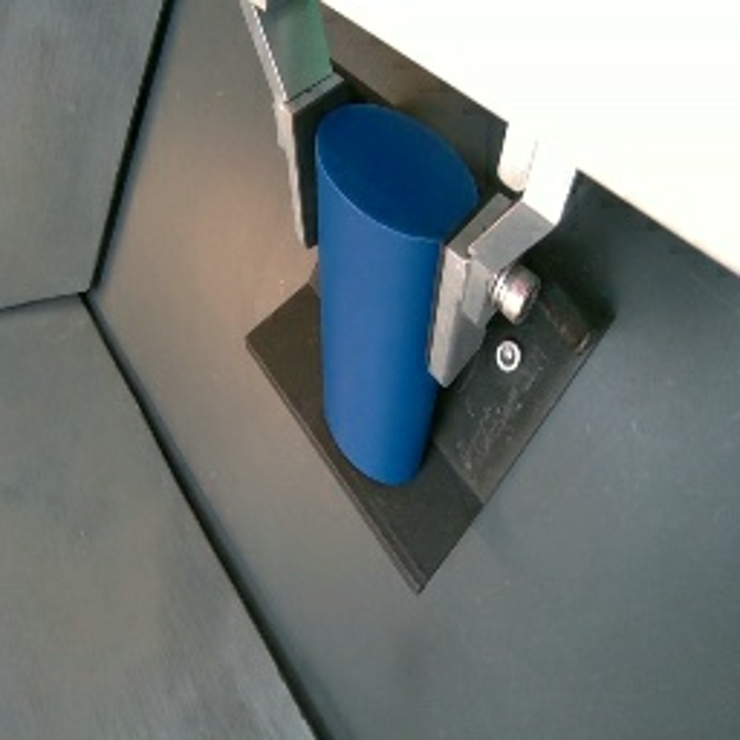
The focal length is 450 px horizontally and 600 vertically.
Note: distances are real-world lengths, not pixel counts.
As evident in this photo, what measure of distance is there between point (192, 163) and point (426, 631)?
0.248 meters

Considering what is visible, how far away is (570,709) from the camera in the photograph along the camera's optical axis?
0.187m

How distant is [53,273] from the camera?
1.126 ft

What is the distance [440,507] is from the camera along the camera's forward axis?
0.192 metres

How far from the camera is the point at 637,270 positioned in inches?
6.44

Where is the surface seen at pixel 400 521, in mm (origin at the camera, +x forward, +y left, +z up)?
(189, -16, -48)

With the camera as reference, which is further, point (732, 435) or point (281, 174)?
point (281, 174)

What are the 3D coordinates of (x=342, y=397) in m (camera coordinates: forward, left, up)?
(0.164, 0.007, -0.008)

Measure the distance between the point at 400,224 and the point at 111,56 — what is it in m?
0.272

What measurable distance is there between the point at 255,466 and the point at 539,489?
0.540ft

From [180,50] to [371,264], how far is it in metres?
0.238

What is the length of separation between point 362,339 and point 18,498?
0.293 meters

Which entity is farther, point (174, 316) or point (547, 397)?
point (174, 316)

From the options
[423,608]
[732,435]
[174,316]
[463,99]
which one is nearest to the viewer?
[732,435]

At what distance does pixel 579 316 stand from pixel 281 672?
23.4 cm

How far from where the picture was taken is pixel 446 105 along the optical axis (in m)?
0.196

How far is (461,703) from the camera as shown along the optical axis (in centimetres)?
21.5

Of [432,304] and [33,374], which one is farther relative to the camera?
[33,374]

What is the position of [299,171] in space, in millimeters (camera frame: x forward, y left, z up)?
(141, 20, 47)

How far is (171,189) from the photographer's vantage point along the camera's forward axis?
29.7 cm

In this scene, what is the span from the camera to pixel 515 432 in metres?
0.184

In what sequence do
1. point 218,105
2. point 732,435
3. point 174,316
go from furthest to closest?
point 174,316 → point 218,105 → point 732,435

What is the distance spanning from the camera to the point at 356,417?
0.165 meters
